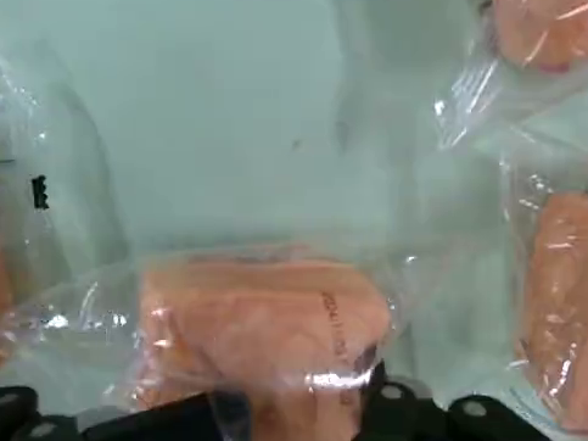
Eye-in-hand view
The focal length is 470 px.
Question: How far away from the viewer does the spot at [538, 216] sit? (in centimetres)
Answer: 16.4 cm

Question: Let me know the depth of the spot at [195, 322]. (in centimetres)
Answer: 12.5 cm

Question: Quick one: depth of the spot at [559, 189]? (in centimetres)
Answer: 16.2 cm

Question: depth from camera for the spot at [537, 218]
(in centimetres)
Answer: 16.4 cm

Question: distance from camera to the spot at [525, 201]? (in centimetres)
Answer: 16.3 cm

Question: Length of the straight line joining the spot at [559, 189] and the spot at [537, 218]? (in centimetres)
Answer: 1.3 cm

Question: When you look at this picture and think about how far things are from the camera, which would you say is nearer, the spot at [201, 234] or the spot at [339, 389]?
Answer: the spot at [339, 389]

